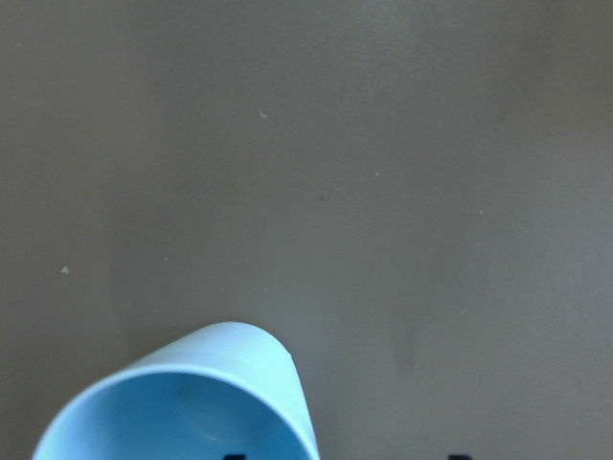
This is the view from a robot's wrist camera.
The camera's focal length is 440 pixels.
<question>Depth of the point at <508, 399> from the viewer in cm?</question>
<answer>19.4 cm</answer>
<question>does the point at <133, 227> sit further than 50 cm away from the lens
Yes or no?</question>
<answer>No</answer>
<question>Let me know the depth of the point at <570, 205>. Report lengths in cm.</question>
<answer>19.0 cm</answer>
